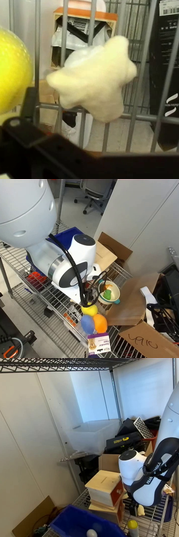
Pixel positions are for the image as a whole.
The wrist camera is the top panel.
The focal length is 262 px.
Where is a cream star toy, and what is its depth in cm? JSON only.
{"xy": [98, 80], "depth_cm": 17.1}
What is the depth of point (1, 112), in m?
0.17
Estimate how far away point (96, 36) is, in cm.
55.9
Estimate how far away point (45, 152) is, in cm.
8.8
